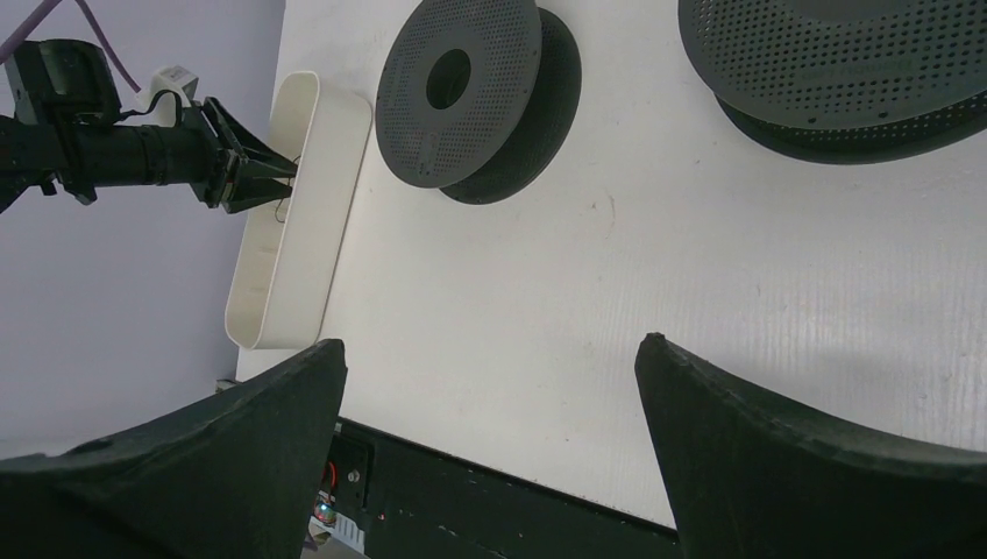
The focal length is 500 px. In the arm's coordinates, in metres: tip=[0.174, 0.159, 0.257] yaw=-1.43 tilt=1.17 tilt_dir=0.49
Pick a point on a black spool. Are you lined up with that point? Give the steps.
Black spool: at (481, 78)
Going straight down, the gripper lands at: (714, 350)
Error right in the image ≈ -0.152 m
Error up in the image ≈ 0.228 m
Image right, in the arm's axes = (cos(yaw), sin(yaw)) = (cos(-1.43), sin(-1.43)) = (0.140, -0.990)
Image up, in the arm's axes = (-sin(yaw), cos(yaw)) = (0.990, 0.140)
Move = error right * image right + error up * image up = -0.152 * (0.140, -0.990) + 0.228 * (0.990, 0.140) = (0.204, 0.182) m
Goal = tip + move = (0.174, 0.159) + (0.204, 0.182) = (0.378, 0.341) m
Distance to move = sqrt(0.204^2 + 0.182^2) = 0.273 m
Lined up (within 0.02 m)? 0.273 >= 0.02, so no
